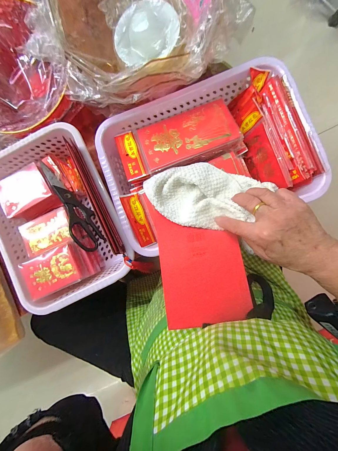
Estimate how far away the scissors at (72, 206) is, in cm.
36.3
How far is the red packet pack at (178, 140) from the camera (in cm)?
32.8
